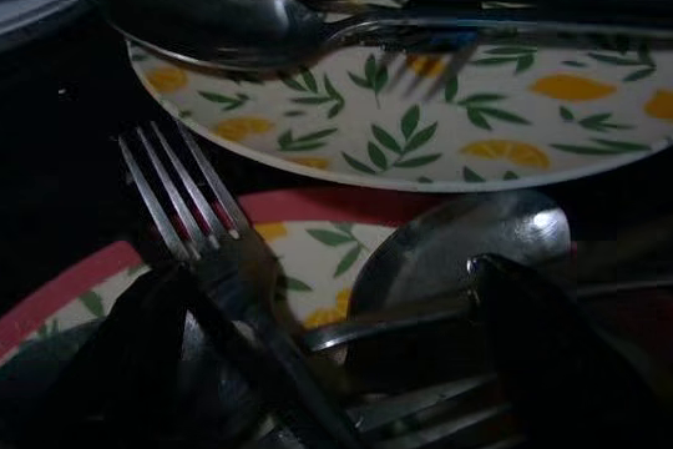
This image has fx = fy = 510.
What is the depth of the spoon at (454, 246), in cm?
13.7
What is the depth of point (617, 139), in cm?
12.4
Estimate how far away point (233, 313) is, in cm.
11.3
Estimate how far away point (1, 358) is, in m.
0.125
